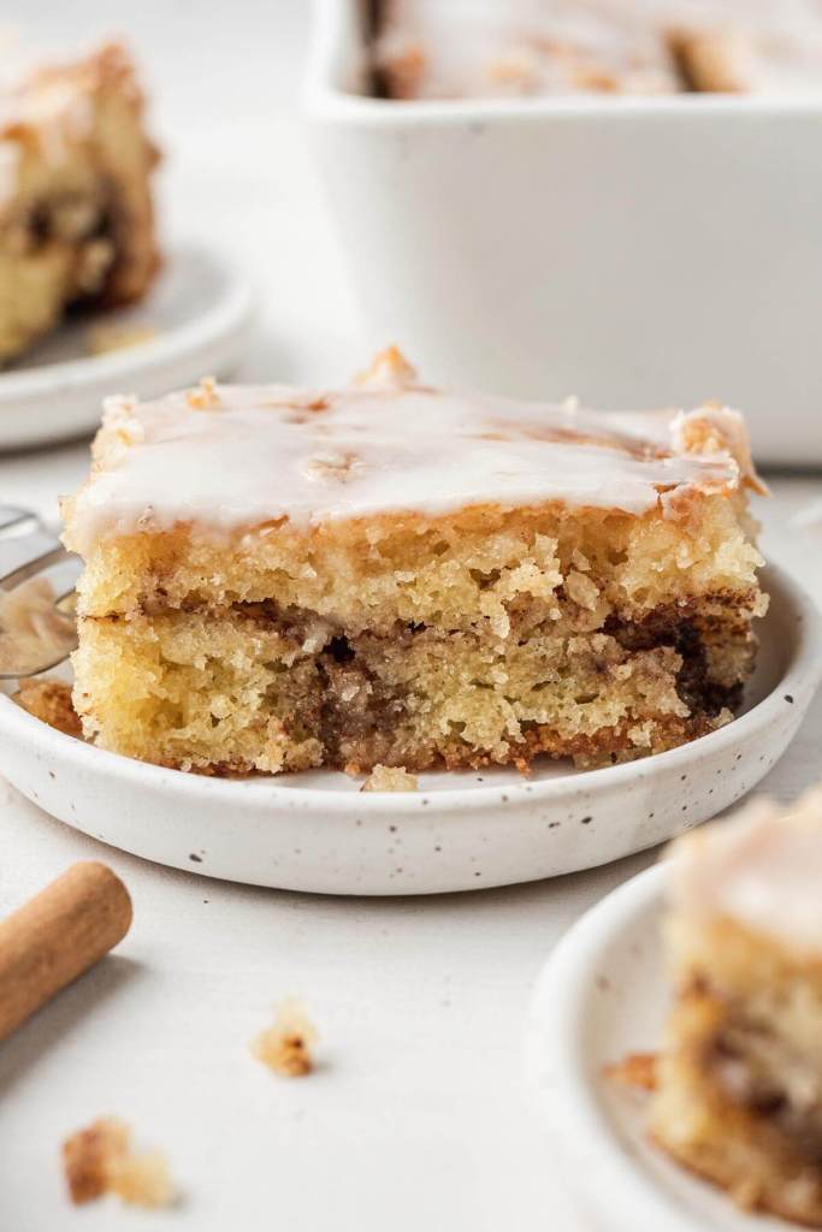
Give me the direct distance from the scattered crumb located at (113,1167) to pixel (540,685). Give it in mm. 98 millimetres.
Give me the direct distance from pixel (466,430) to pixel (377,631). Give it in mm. 32 millimetres.
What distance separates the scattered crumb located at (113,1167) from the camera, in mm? 278 millimetres.
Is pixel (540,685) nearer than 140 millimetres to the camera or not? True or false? False.
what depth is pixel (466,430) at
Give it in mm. 352 millimetres.
